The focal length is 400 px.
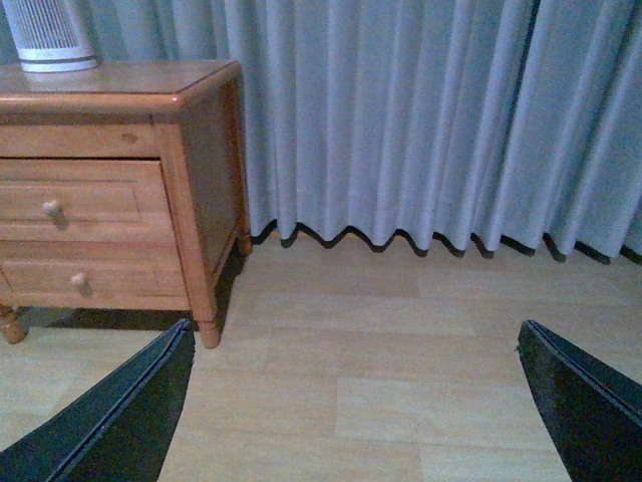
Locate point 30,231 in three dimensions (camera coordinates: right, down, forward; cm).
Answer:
(-48.2, -2.4, 65.6)

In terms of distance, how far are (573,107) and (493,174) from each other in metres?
0.215

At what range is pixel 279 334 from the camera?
2.815 feet

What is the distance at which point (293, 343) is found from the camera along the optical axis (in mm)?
835

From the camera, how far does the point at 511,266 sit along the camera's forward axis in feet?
3.467

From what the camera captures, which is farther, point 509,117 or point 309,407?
point 509,117

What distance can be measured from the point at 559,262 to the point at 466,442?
2.131 ft

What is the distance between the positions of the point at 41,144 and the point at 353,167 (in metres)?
0.659

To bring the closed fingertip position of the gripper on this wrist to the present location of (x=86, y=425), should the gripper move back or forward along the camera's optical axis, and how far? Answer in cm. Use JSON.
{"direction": "back", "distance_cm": 3.5}

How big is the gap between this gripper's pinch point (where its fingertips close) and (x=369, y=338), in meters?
0.771

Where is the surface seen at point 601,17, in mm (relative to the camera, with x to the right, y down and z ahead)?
(538, -439, 762)

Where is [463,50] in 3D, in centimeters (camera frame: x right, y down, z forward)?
(29.6, -40.5, 82.3)

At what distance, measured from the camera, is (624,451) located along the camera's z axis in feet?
0.232

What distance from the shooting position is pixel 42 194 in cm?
62.6

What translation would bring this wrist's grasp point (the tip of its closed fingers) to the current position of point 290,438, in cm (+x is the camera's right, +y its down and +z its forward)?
(-5.9, 29.4, 55.3)

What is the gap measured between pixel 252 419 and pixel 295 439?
8.5cm

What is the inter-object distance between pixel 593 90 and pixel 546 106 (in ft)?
0.319

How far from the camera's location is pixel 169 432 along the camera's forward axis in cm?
8.8

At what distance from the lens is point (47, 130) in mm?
579

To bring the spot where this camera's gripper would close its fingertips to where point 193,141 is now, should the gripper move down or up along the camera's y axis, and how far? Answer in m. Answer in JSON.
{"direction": "up", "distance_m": 0.190}

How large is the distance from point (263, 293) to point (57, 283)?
0.426 metres

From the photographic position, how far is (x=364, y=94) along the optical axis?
0.919 metres

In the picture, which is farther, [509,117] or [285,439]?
[509,117]

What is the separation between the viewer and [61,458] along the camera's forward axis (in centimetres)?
5.9
